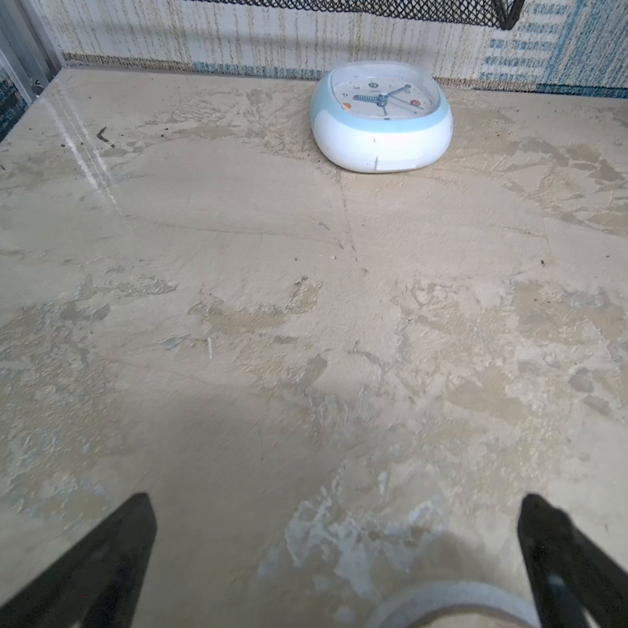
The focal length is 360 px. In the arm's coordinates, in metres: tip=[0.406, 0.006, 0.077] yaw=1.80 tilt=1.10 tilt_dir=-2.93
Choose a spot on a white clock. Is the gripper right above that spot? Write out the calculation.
White clock: pixel (381, 112)
Spot straight below the gripper: (331, 539)
Error right in the picture ≈ 0.033 m
Error up in the picture ≈ 0.246 m
Picture right, in the arm's axes = (cos(yaw), sin(yaw)) = (cos(1.80), sin(1.80)) = (-0.227, 0.974)
Picture up, in the arm's axes = (-sin(yaw), cos(yaw)) = (-0.974, -0.227)
Move = error right × picture right + error up × picture up = 0.033 × (-0.227, 0.974) + 0.246 × (-0.974, -0.227) = (-0.247, -0.024) m
Goal = tip + move = (0.406, 0.006) + (-0.247, -0.024) = (0.159, -0.018) m
Length of the move = √((-0.247)² + (-0.024)²) = 0.248 m
Lined up (within 0.02 m)? 0.248 ≥ 0.02, so no
